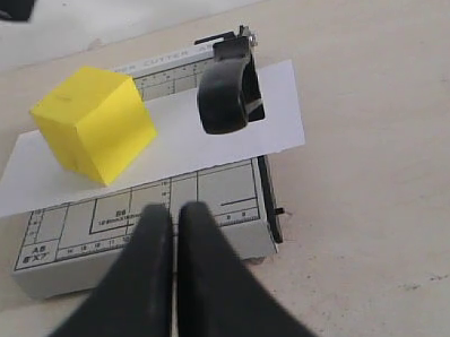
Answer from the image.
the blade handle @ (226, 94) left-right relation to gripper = right
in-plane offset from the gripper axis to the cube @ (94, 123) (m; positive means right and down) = [-0.055, 0.086]
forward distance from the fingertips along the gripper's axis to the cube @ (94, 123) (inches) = 10.3
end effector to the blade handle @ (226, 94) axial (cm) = 10.3
